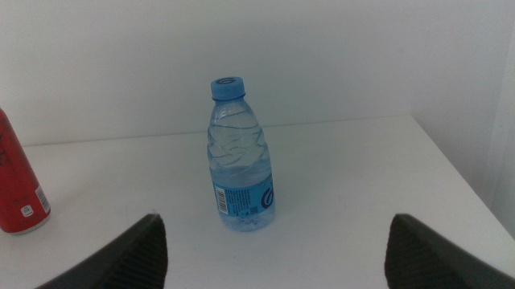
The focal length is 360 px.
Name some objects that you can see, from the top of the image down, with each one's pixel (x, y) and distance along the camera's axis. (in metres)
clear plastic water bottle: [238, 156], 0.354 m
red can: [24, 206], 0.430 m

